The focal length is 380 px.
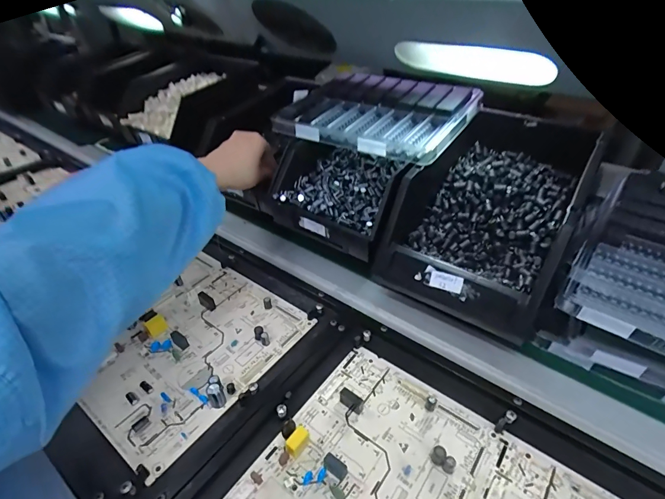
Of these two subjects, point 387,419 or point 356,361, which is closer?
point 387,419

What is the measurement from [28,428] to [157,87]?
2.058ft

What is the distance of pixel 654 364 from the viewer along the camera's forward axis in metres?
0.301

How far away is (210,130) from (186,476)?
42.3 cm

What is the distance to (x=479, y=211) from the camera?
0.429 metres

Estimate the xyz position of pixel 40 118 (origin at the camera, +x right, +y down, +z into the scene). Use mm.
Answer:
(-647, -290, 835)

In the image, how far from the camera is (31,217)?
28.5 cm

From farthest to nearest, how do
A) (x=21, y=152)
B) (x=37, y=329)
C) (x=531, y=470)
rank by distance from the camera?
(x=21, y=152), (x=531, y=470), (x=37, y=329)

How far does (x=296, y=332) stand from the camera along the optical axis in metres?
0.393

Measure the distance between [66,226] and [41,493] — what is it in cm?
19.2

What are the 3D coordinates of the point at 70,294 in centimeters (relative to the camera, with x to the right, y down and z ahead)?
(-18.5, 3.2, 26.6)

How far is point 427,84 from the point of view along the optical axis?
19.31 inches

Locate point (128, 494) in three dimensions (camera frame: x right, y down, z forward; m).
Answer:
(-0.146, 0.176, 0.271)

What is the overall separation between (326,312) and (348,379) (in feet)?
0.262

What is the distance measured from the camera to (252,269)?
46.8cm

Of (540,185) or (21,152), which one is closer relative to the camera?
(540,185)

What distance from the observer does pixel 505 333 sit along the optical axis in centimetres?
33.5

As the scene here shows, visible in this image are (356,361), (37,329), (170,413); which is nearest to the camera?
(37,329)

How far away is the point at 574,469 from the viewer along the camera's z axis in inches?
11.29

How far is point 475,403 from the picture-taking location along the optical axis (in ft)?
1.078

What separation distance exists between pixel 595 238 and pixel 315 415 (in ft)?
0.991

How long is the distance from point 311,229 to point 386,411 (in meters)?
0.213

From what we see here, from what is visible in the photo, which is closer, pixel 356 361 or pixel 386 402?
pixel 386 402
